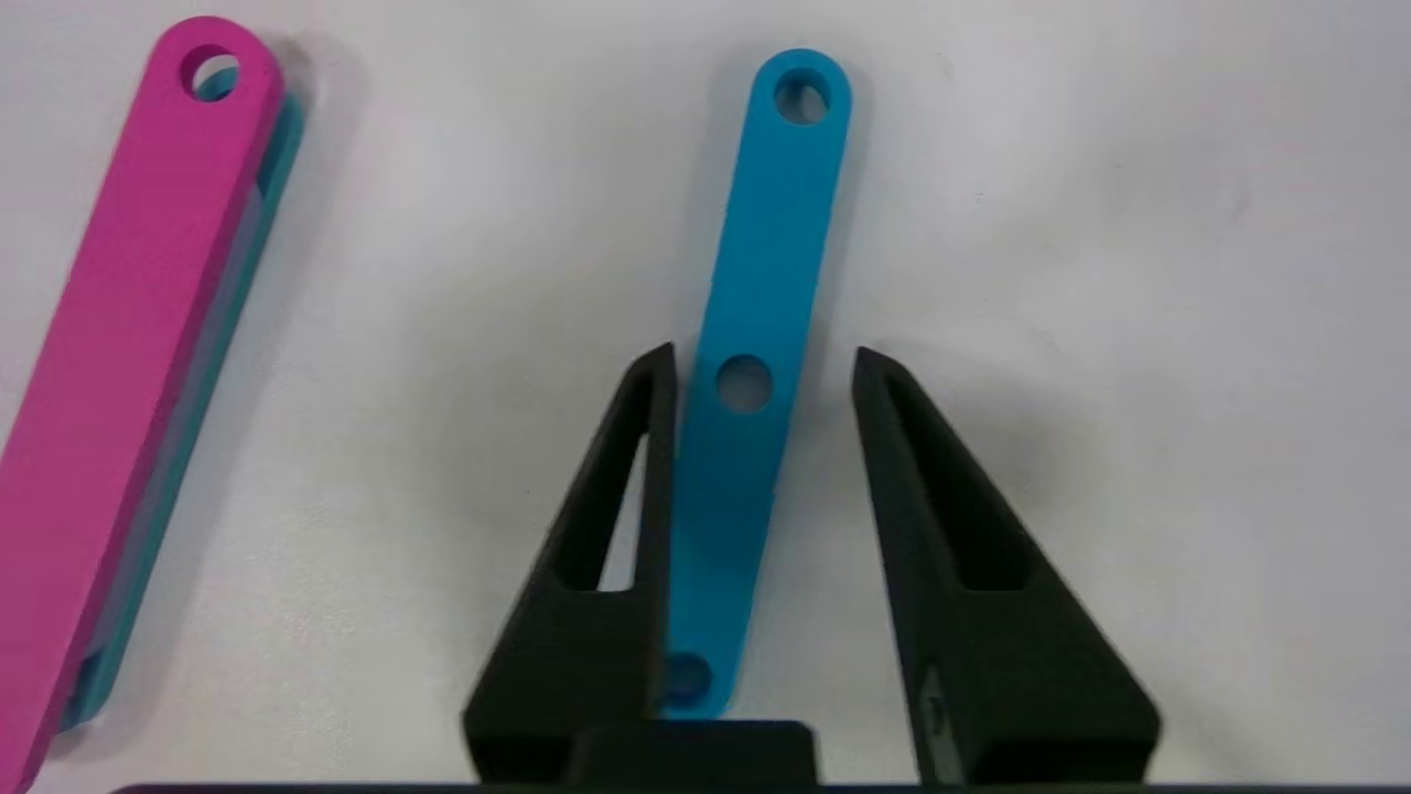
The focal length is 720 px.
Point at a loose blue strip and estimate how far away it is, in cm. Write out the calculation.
Pixel: (772, 254)
Opposite edges: (690, 373), (796, 395)
Apparent size = sqrt((796 - 690)**2 + (395 - 373)**2) = 108 px
Real size ~ 1.7 cm
Depth = focal length * real size / apparent size = 720 * 1.7 / 108 = 11.3 cm
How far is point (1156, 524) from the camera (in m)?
0.12
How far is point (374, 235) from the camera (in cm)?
11.1
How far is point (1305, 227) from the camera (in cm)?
11.8
